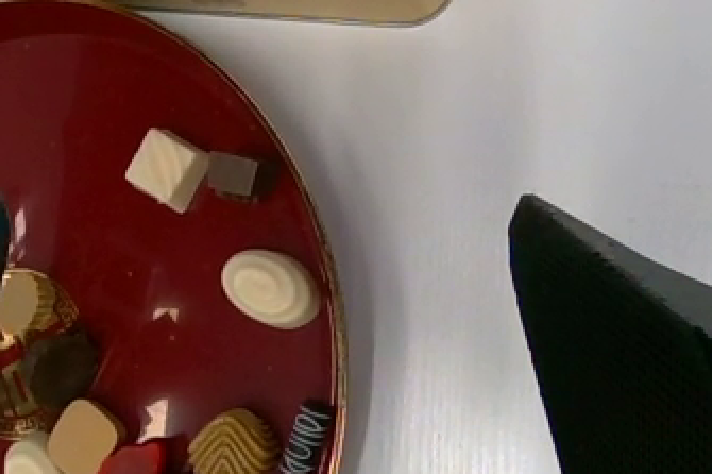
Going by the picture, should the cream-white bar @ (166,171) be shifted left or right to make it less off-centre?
Right
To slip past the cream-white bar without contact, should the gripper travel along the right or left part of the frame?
Right
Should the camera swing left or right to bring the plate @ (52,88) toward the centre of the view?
Left
